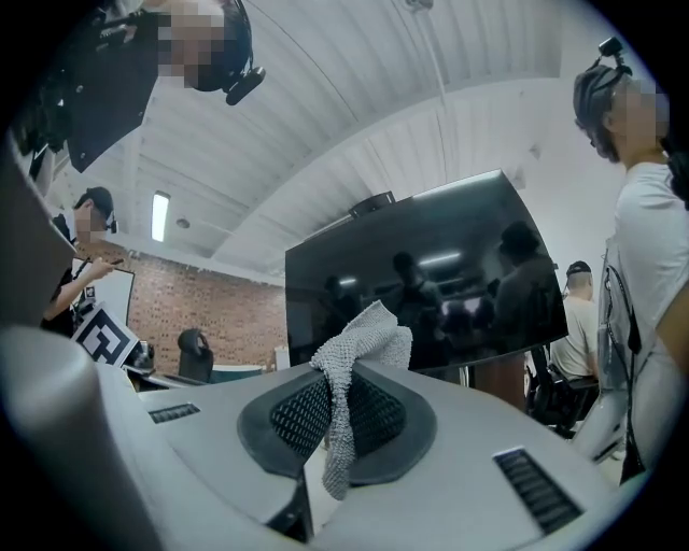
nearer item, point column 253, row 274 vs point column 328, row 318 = point column 328, row 318
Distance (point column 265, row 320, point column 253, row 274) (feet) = 4.1
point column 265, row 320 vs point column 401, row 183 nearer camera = point column 401, row 183
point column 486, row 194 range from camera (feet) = 1.7
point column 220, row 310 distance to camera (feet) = 10.1
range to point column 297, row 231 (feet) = 10.0
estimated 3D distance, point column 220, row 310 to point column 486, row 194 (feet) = 14.4
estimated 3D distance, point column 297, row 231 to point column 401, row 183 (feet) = 6.7
